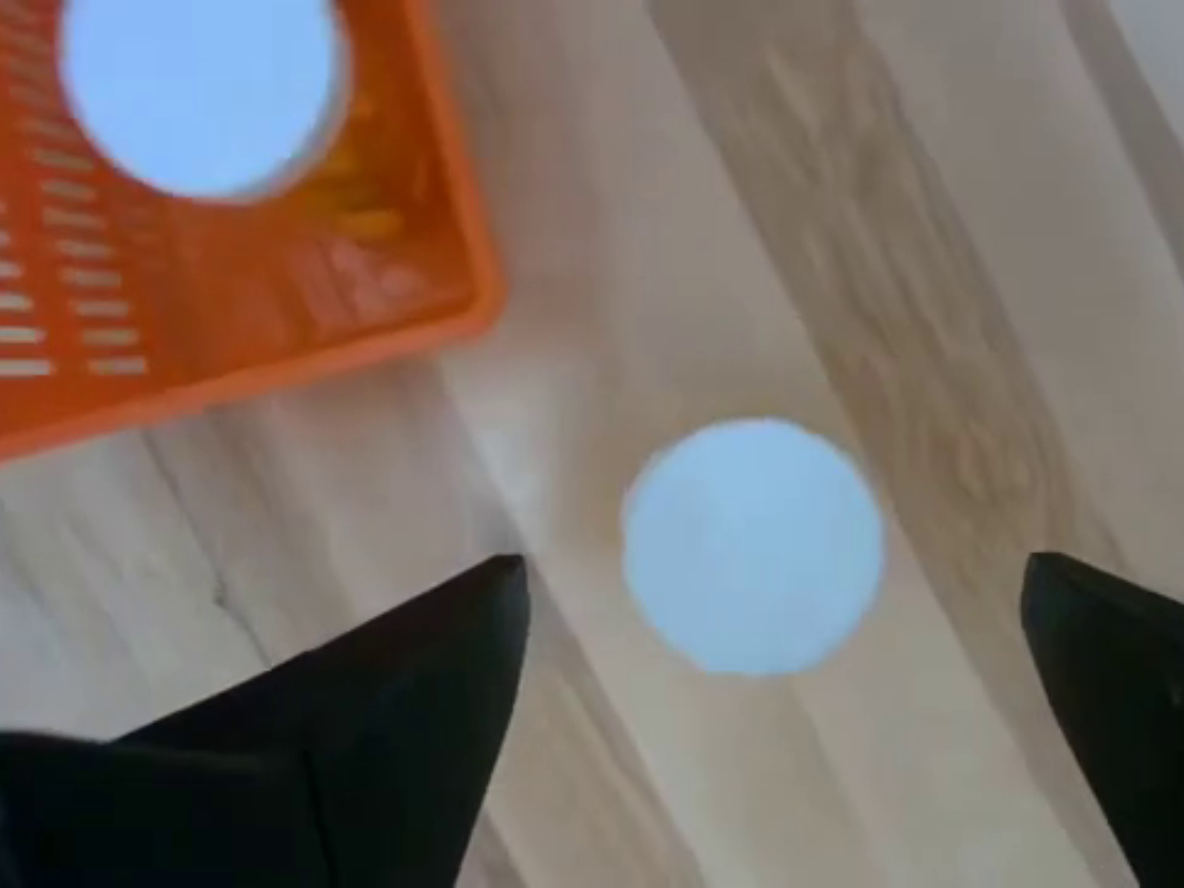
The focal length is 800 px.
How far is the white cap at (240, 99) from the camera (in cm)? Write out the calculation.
Real span ~ 4.5 cm
Endpoints: (70, 99), (346, 99)
Span in pixels = 346 - 70 = 276 px
Distance from the camera = focal length * real span / span in pixels = 800 * 4.5 / 276 = 13.0 cm
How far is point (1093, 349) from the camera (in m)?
0.200
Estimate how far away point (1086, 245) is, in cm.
19.8
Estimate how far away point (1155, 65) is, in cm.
19.5
